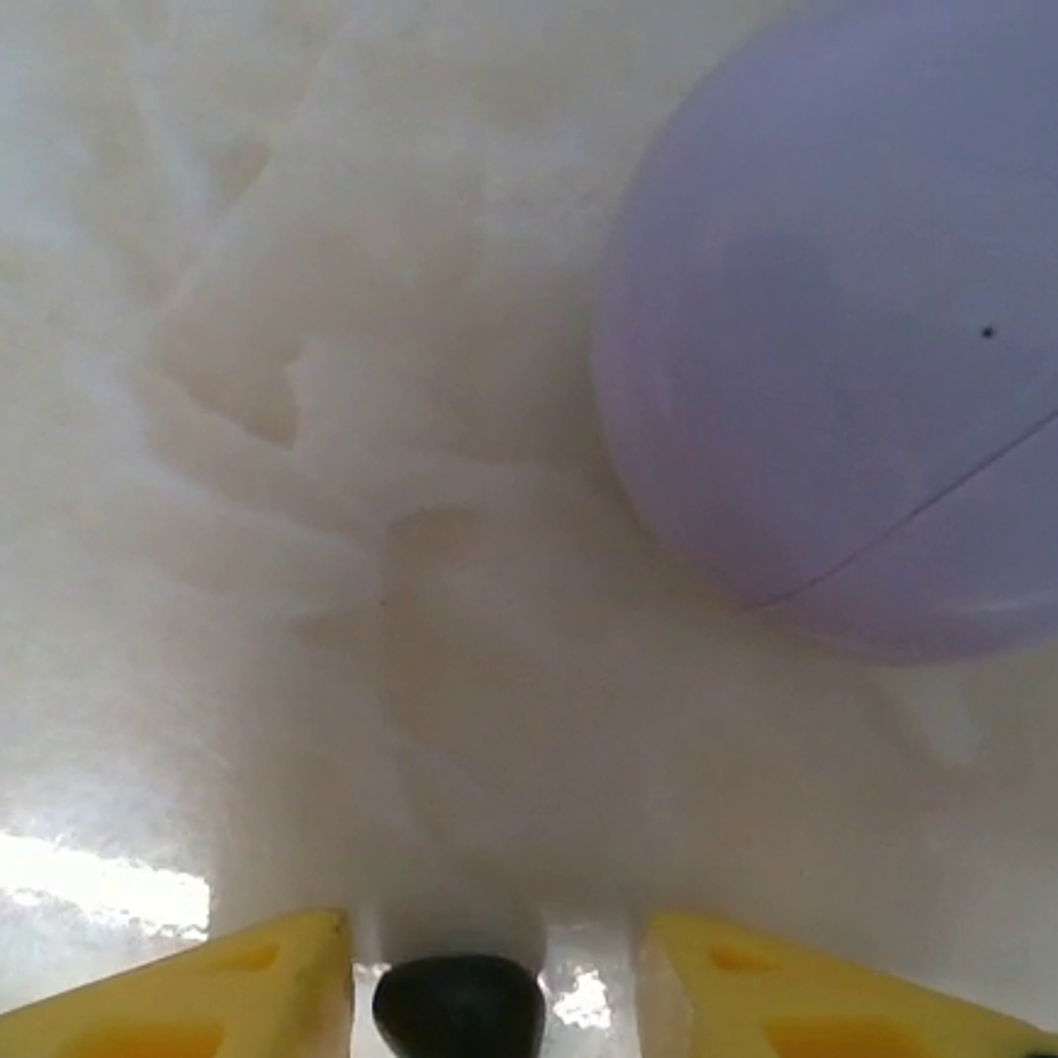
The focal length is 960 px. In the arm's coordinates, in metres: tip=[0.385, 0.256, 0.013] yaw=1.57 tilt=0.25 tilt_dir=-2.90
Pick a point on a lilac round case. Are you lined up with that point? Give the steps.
Lilac round case: pixel (930, 351)
Where the gripper would land: (495, 955)
Error right in the picture ~ 0.030 m
Error up in the picture ~ 0.056 m
Picture right, in the arm's axes = (cos(yaw), sin(yaw)) = (cos(1.57), sin(1.57)) = (0.001, 1.000)
Picture up, in the arm's axes = (-sin(yaw), cos(yaw)) = (-1.000, 0.001)
Move = error right * picture right + error up * picture up = 0.030 * (0.001, 1.000) + 0.056 * (-1.000, 0.001) = (-0.056, 0.030) m
New position = tip + move = (0.385, 0.256) + (-0.056, 0.030) = (0.329, 0.286) m
Length of the move = sqrt((-0.056)**2 + 0.030**2) = 0.064 m
Lined up (within 0.02 m)? 0.064 >= 0.02, so no
